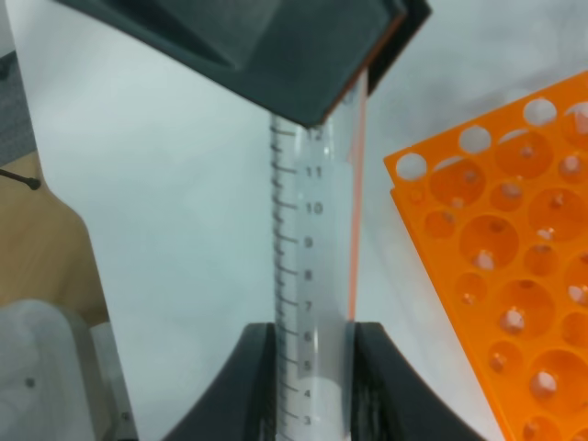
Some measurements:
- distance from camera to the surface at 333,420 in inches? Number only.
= 4.1
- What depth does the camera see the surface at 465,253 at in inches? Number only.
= 10.8
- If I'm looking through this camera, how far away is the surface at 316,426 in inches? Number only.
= 4.1
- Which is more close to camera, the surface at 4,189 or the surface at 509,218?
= surface at 509,218
